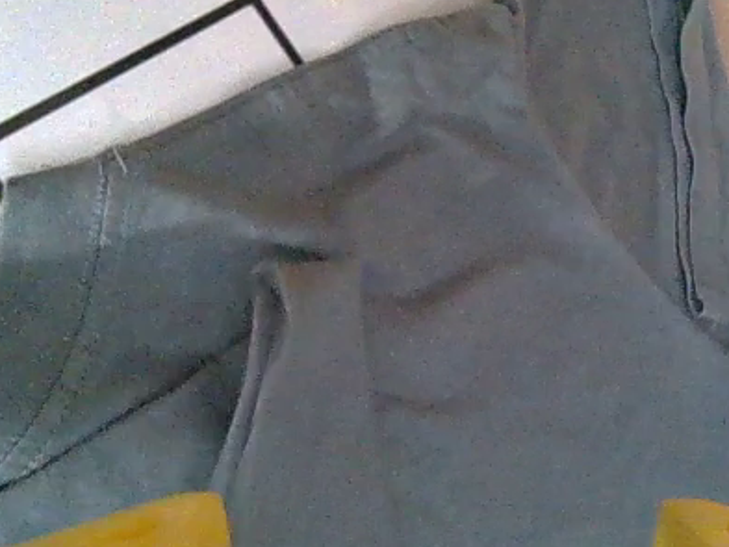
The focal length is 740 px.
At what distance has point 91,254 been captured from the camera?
0.215 metres

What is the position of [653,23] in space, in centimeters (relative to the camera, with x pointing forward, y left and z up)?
(33.3, -13.6, 11.8)

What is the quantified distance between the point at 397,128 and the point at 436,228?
0.039m

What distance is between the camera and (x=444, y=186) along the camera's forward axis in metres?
0.271

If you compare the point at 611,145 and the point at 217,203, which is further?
the point at 611,145

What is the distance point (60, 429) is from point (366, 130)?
13.4cm

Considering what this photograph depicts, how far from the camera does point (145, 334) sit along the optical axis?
0.219m

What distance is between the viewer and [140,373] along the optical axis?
217 millimetres

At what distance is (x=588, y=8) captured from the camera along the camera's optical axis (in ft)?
1.034

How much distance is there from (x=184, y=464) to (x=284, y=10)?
15.1cm

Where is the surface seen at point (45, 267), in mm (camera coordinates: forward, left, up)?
(209, 87, 2)

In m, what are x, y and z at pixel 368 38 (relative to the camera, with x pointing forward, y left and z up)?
(0.264, -0.002, 0.085)

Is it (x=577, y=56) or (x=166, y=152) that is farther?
(x=577, y=56)

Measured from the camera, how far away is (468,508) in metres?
0.259

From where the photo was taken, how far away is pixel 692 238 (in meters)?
0.328

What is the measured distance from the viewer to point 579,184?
301 millimetres

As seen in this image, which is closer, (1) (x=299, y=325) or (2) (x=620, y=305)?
(1) (x=299, y=325)

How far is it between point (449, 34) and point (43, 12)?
13.9 centimetres

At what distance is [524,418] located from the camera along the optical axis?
0.275 meters

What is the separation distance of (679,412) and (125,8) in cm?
26.7

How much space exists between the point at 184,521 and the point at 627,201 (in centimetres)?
27.2
